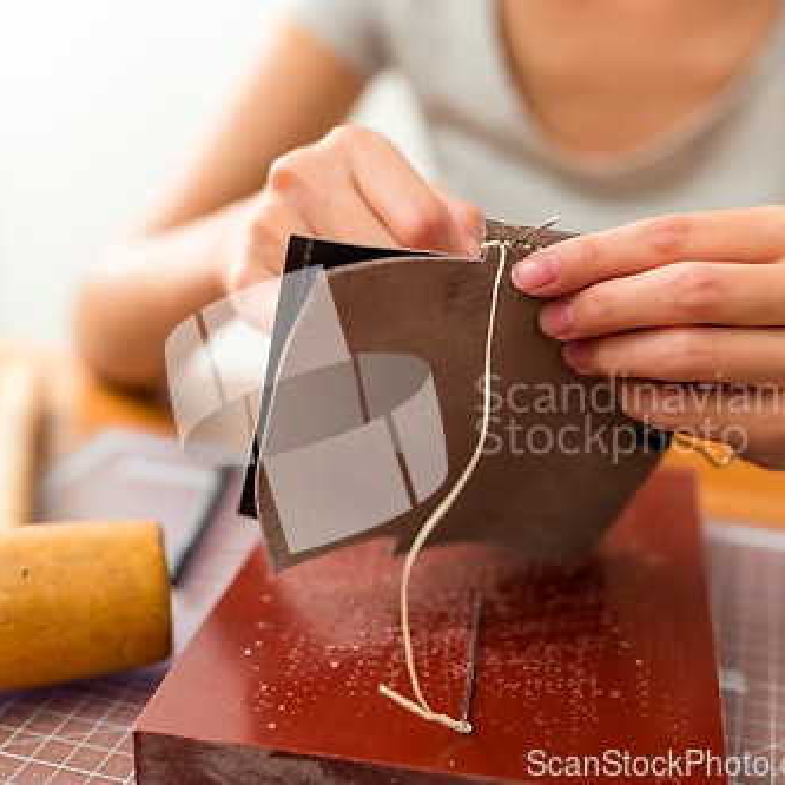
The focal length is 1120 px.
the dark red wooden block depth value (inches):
12
